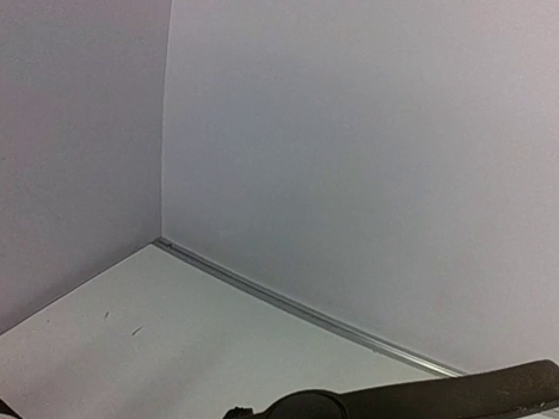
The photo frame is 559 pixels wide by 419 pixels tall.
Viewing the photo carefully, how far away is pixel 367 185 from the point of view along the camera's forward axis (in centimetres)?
58.6

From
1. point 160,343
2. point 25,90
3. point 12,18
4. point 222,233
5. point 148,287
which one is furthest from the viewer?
point 222,233

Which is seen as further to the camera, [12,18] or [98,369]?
[98,369]

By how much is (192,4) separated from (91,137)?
27.9 cm

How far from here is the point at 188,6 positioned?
2.100 feet

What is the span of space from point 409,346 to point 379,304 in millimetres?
92

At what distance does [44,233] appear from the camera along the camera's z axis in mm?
580

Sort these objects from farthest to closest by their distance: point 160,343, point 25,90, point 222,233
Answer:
point 222,233 > point 160,343 > point 25,90

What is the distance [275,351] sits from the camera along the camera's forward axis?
58.8 centimetres

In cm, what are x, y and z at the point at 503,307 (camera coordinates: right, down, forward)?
(32.8, 14.4, 53.1)

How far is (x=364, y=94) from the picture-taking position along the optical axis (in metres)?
0.543

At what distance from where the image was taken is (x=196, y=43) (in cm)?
65.5

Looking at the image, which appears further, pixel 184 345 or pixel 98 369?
pixel 184 345

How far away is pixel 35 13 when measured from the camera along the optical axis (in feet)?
1.483

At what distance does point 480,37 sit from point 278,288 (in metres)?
0.525

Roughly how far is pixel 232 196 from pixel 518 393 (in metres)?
0.667

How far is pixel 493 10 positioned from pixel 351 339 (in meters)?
0.538

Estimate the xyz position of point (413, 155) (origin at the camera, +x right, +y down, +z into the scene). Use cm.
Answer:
(18.2, -7.4, 53.6)

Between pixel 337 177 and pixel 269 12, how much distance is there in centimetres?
27.1

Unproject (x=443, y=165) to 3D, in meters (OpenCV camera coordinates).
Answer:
(0.218, -0.060, 0.518)

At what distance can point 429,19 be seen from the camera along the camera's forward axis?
46.4 cm

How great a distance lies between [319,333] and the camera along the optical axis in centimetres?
63.4

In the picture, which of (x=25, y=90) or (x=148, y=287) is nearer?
(x=25, y=90)
